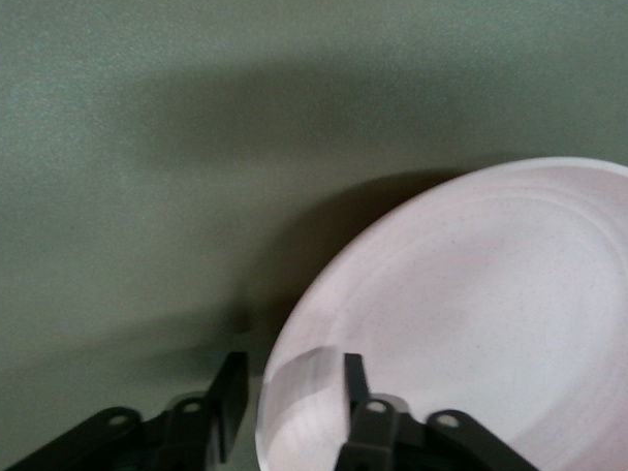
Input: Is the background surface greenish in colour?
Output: Yes, the background surface is greenish.
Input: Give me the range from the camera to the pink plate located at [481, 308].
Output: 6.7 in.
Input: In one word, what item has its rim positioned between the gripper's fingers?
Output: Plate
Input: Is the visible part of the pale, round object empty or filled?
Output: Empty
